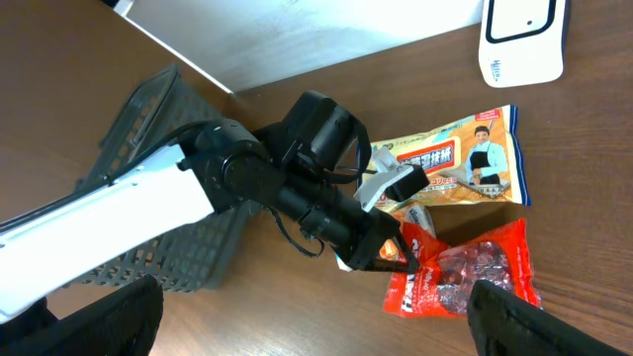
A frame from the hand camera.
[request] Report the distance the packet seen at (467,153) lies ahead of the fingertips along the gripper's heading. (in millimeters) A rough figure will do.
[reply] About 306 millimetres.
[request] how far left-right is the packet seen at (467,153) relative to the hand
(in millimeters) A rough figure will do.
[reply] 190 millimetres to the right.
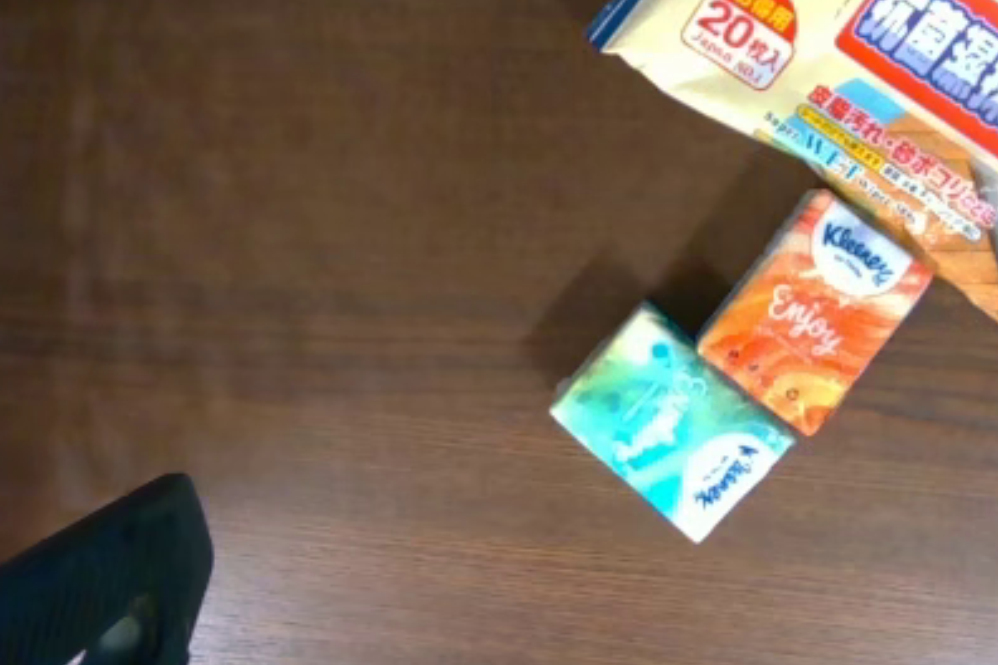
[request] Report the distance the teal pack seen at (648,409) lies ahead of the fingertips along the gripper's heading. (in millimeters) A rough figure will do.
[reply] About 165 millimetres.
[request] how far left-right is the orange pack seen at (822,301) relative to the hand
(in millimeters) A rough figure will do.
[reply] 74 millimetres to the right.
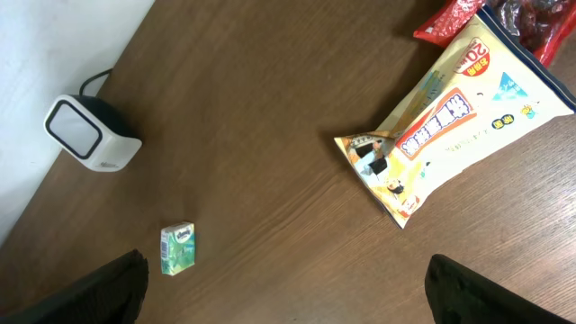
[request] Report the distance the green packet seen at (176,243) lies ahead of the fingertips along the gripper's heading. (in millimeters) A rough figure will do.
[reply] About 298 millimetres.
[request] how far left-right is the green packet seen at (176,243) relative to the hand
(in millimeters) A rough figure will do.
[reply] 177 millimetres to the left.
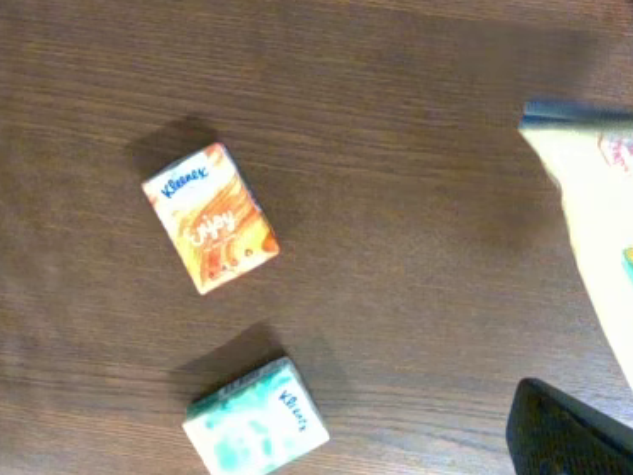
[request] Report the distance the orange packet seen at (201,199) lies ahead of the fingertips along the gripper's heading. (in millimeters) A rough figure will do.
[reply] About 221 millimetres.
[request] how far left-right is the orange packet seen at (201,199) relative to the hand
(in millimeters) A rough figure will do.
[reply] 24 millimetres to the left.
